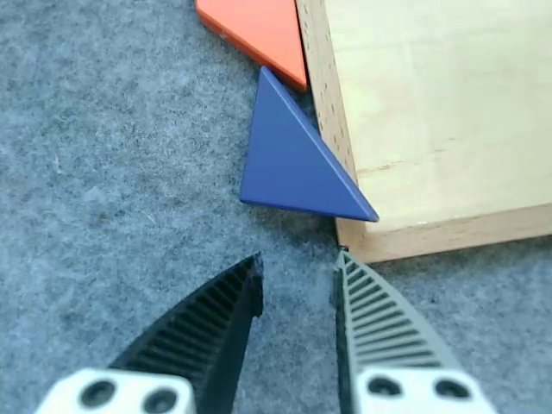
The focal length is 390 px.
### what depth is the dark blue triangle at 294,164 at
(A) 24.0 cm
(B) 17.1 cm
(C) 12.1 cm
C

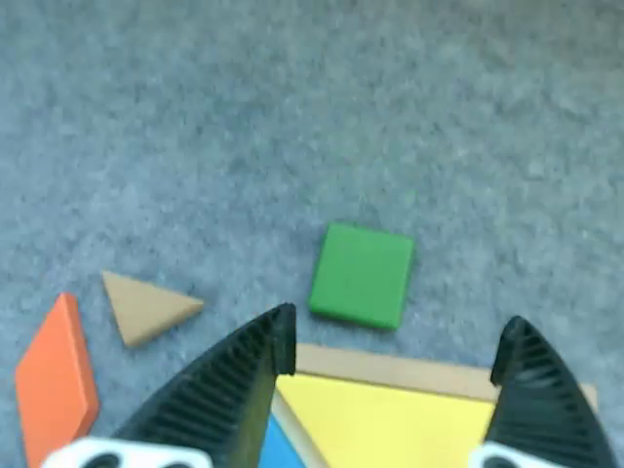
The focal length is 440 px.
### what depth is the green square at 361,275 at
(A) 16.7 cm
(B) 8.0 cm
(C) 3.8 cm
A

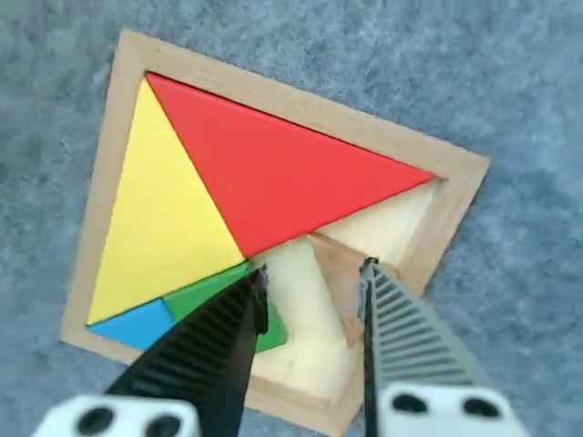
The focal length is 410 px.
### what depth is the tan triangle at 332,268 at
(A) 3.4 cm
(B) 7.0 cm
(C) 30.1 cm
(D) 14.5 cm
D

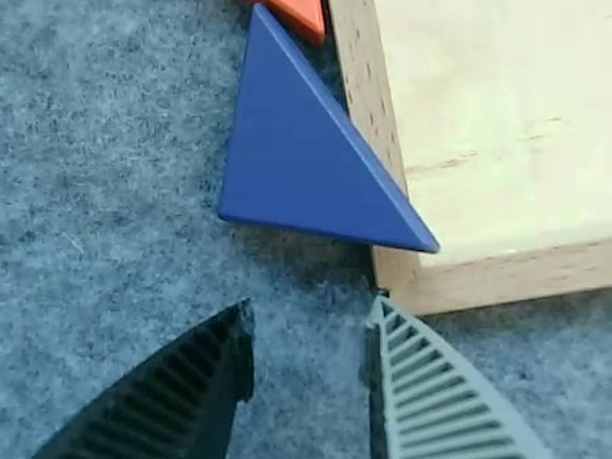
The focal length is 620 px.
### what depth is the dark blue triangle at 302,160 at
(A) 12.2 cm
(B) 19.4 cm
A

